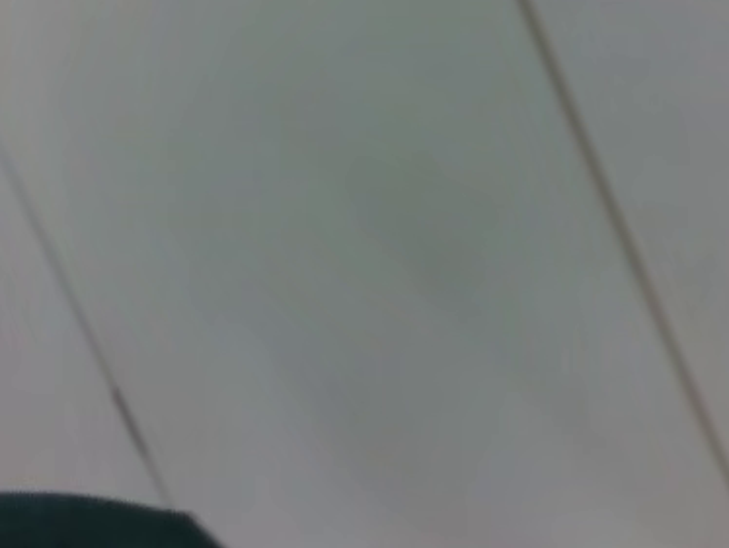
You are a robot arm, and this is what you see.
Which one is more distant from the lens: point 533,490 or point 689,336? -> point 533,490
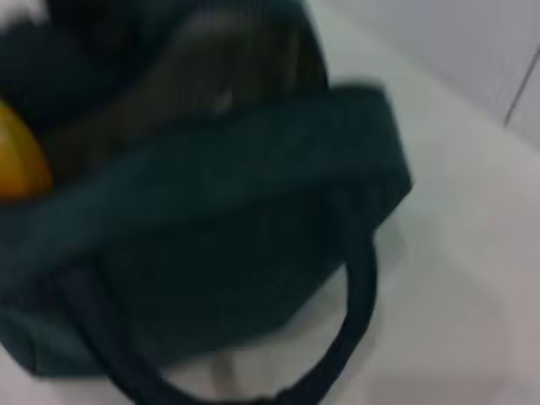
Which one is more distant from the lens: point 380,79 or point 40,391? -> point 380,79
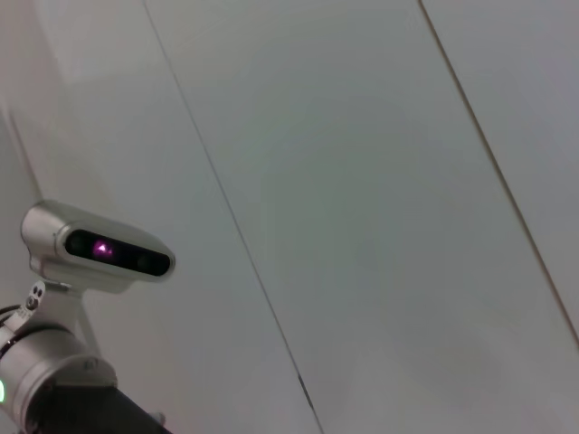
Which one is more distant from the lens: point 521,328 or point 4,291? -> point 4,291
